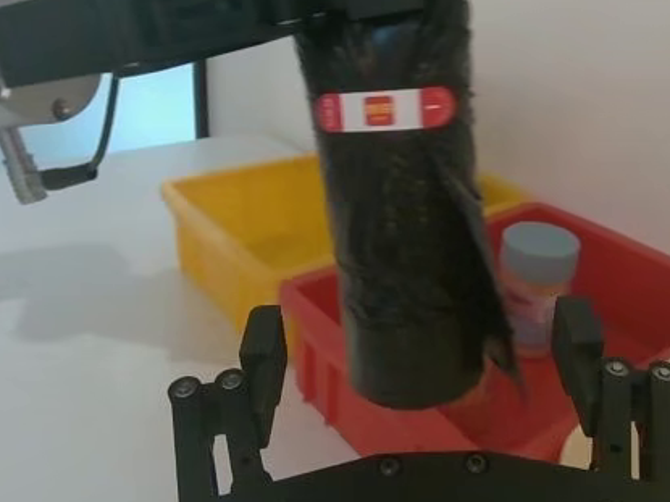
Prompt: whats closer to the camera the surface at [448, 217] or the surface at [603, 39]
Reply in plain English.
Response: That would be the surface at [448, 217].

Prompt: Of the surface at [635, 491] and the surface at [635, 349], which has the smaller depth? Reply in plain English.
Response: The surface at [635, 491] is nearer.

Prompt: please estimate depth for the surface at [118, 473]
Reply in plain English.
Response: 350 mm from the camera.

Prompt: is the surface at [283, 401] behind the surface at [79, 307] depth-wise
Reply YES or NO.
Response: NO.

